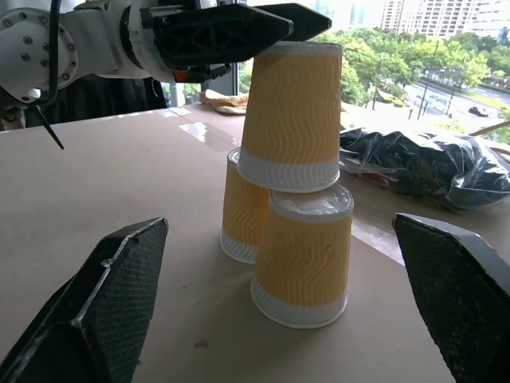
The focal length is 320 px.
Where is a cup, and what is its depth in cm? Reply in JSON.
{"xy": [301, 265], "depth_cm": 19.8}
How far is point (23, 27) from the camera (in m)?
0.219
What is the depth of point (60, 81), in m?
0.236
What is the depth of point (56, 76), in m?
0.229
